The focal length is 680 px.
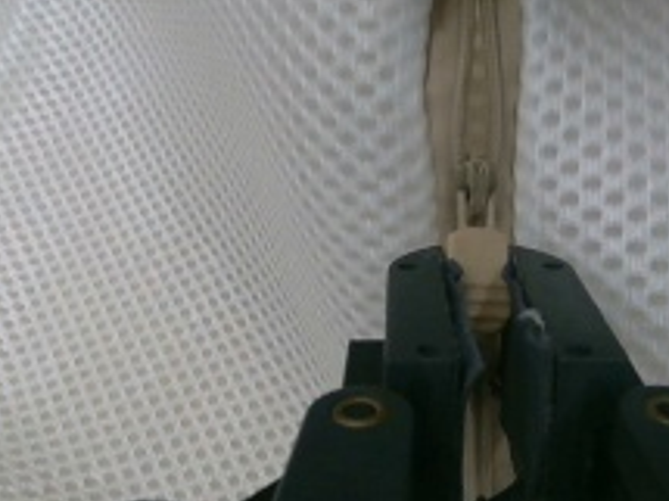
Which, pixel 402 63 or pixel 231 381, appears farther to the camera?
pixel 231 381

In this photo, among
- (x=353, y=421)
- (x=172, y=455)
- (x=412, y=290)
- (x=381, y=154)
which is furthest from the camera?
(x=172, y=455)

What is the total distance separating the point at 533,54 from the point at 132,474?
0.123 m

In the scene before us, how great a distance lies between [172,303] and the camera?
0.176 m

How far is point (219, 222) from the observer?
0.184 m

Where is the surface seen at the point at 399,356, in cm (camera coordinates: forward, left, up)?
(7.5, -0.7, -1.2)

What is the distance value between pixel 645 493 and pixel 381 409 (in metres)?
0.027

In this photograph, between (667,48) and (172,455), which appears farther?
(172,455)

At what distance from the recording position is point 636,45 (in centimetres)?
11.2

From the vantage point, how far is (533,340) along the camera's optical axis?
3.05 inches

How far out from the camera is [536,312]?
8.1 centimetres

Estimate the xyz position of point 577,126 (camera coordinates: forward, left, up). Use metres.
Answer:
(0.111, -0.041, 0.021)

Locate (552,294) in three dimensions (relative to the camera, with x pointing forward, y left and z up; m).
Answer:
(0.085, -0.028, -0.006)

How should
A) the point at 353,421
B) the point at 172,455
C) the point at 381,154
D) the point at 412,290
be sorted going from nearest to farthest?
the point at 353,421
the point at 412,290
the point at 381,154
the point at 172,455

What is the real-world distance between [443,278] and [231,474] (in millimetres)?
84

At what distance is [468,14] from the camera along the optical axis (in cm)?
10.2

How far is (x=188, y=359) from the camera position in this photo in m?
0.168

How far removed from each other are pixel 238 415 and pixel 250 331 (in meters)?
0.020

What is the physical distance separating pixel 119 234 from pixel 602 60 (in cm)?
13.2

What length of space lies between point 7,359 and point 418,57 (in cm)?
13.1

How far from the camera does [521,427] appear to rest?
81 millimetres

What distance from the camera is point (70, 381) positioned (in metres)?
0.172

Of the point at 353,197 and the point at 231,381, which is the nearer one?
the point at 353,197
